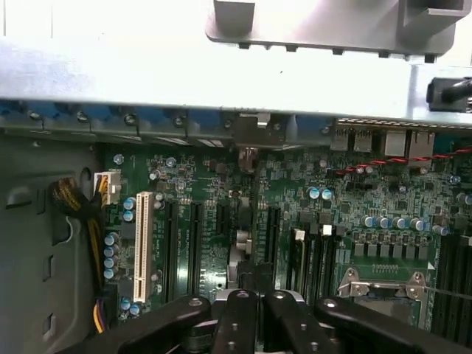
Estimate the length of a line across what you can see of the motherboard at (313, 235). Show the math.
True span ≈ 27.5 cm
Endpoints: (106, 229), (443, 240)
Span in pixels = √((443 − 106)² + (240 − 229)²) = 337 px
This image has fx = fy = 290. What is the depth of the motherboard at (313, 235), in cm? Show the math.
Depth = focal length × true span ÷ span in pixels = 290 × 27.5 ÷ 337 = 23.7 cm
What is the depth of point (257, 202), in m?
0.230
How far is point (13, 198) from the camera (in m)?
0.145
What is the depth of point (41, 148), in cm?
16.2
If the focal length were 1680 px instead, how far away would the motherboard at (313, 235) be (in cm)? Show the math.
Depth = focal length × true span ÷ span in pixels = 1680 × 27.5 ÷ 337 = 137.1 cm
